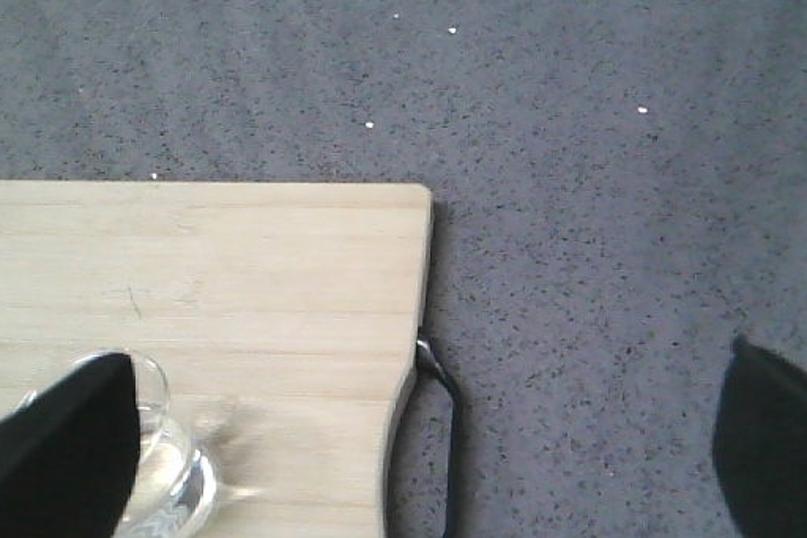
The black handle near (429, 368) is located 20.2cm from the end effector's fingertips.
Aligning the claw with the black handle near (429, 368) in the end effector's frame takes 0.3cm to the left and 10.6cm down.
